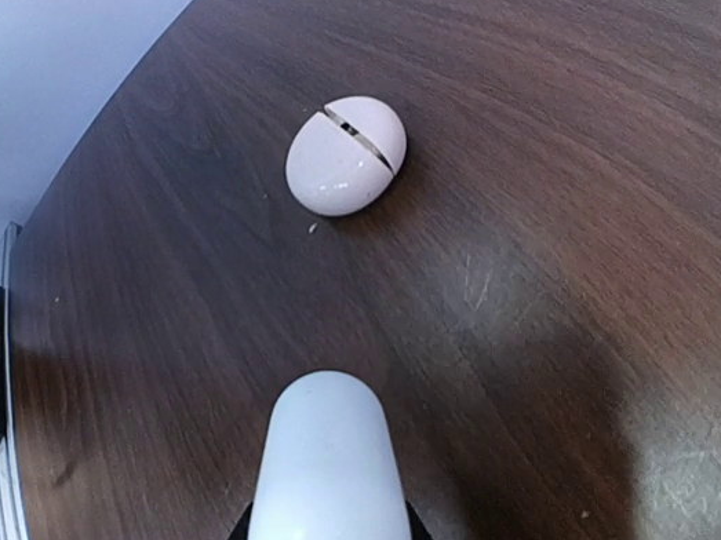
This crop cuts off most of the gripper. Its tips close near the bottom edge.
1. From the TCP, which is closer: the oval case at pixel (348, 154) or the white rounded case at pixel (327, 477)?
the white rounded case
